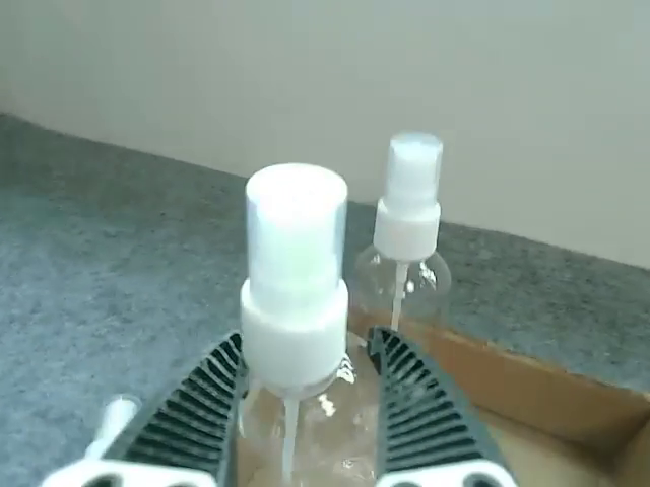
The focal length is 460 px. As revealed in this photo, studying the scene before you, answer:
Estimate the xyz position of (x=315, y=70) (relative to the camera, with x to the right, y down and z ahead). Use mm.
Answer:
(-17, -133, 351)

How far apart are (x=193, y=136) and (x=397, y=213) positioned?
338 mm

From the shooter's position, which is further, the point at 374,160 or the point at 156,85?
the point at 156,85

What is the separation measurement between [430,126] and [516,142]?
0.061 metres

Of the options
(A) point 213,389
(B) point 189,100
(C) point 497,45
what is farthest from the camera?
(B) point 189,100

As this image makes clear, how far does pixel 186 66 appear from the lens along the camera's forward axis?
0.400m

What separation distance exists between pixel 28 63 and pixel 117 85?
0.406ft

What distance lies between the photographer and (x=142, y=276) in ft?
1.005

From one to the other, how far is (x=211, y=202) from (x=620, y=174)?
0.303 m

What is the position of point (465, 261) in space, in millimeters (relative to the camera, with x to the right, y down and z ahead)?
(91, 12, 324)

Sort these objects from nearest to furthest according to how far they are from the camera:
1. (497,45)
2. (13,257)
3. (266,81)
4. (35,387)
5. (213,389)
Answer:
(213,389) < (35,387) < (497,45) < (13,257) < (266,81)

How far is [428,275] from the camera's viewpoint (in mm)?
166

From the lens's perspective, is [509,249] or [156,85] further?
[156,85]

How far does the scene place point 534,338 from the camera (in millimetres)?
264

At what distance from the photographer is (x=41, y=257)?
12.72 inches

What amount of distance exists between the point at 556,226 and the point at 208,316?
0.249 metres

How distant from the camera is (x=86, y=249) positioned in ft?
1.089

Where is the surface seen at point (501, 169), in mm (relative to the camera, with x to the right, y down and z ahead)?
(118, -53, 329)

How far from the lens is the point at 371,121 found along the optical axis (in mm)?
352

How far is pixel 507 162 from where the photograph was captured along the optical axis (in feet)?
1.064

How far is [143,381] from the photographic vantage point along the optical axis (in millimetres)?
236

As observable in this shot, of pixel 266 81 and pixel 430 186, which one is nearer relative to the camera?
pixel 430 186

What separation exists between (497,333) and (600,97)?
0.157 m
